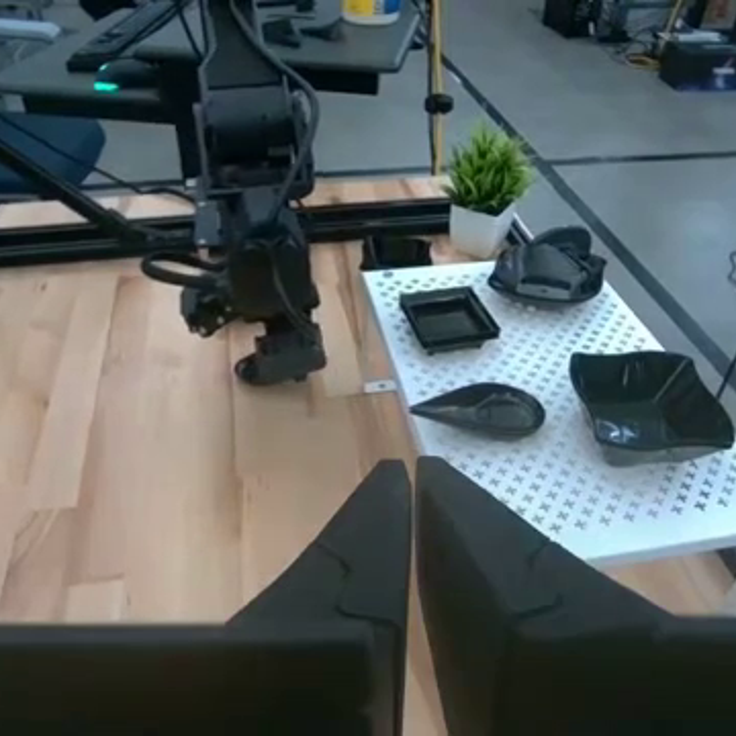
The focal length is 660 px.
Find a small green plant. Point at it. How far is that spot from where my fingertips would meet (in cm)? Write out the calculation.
Where the fingertips would meet: at (415, 484), depth ≈ 10.9 cm
Small green plant: at (489, 162), depth ≈ 81.1 cm
Ahead = object depth - fingertip depth = 81.1 - 10.9 = 70.2 cm
Right of the fingertips ≈ 16.0 cm
Down from the fingertips ≈ -27.5 cm
Straight-line distance = sqrt(ahead^2 + right^2 + down^2) = sqrt(70.2^2 + 16.0^2 + (-27.5)^2) = 77.1 cm
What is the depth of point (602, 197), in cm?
295.5
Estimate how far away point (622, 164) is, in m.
3.212
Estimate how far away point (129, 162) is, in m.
2.654
